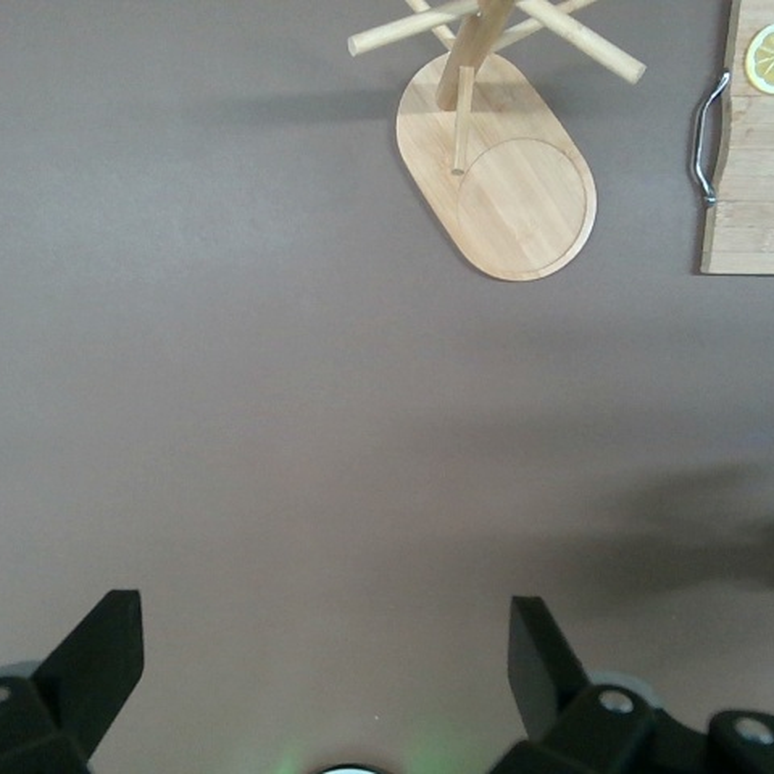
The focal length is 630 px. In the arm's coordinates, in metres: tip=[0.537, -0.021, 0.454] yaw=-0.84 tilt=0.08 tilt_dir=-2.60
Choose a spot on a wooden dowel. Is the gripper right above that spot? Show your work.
Wooden dowel: pixel (563, 24)
Where the gripper would land: (362, 379)
Gap right in the image ~ 0.111 m
Gap up in the image ~ 0.218 m
Image right, in the arm's axes = (cos(yaw), sin(yaw)) = (cos(-0.84), sin(-0.84)) = (0.667, -0.745)
Image up, in the arm's axes = (-sin(yaw), cos(yaw)) = (0.745, 0.667)
Move = gap right * image right + gap up * image up = 0.111 * (0.667, -0.745) + 0.218 * (0.745, 0.667) = (0.236, 0.063) m
Goal = tip + move = (0.537, -0.021) + (0.236, 0.063) = (0.773, 0.042) m
Length of the move = sqrt(0.236**2 + 0.063**2) = 0.244 m
Lined up (within 0.02 m)? 0.244 >= 0.02, so no
